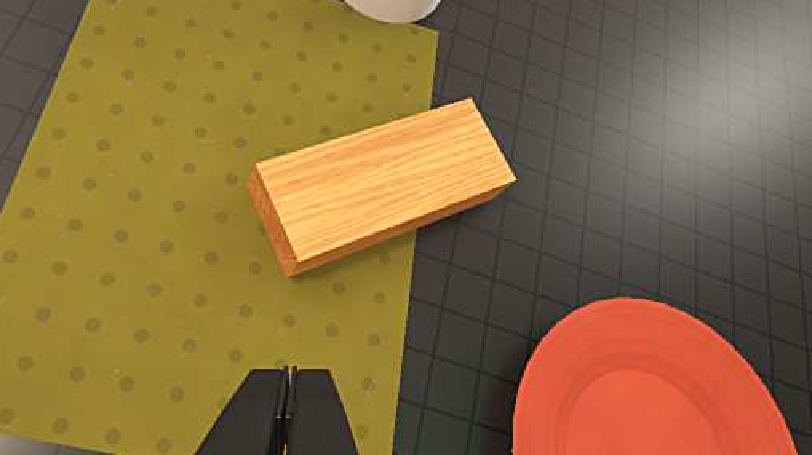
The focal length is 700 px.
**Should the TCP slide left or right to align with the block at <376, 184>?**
right

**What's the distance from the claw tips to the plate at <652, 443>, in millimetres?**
291 millimetres

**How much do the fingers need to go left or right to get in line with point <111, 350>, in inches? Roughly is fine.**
4 inches left

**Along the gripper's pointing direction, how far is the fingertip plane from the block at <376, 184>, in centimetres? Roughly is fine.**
21 centimetres

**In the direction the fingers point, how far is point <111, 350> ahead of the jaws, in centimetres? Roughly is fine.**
16 centimetres

